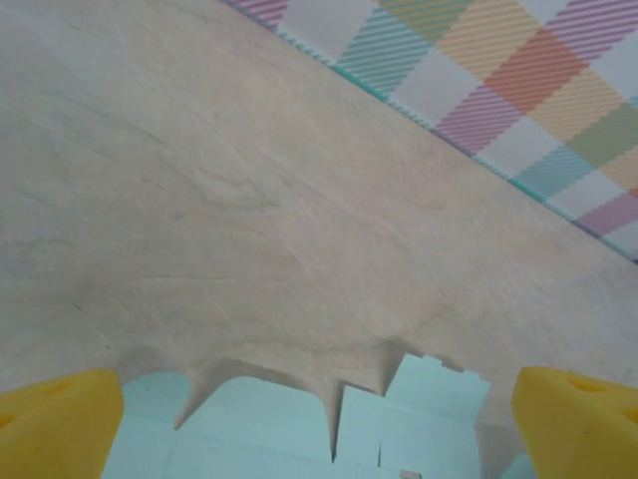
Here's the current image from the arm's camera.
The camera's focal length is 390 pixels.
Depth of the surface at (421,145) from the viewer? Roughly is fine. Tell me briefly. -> Approximately 51 cm.
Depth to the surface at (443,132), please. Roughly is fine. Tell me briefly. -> 58 cm.
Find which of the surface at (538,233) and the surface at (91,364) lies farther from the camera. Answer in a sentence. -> The surface at (538,233) is further away.
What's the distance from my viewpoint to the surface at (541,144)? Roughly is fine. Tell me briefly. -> 58 cm from the camera.
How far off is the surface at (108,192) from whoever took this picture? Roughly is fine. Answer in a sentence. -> The camera is 25 cm from the surface at (108,192).
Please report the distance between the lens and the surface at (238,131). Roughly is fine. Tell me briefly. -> 35 cm or so.
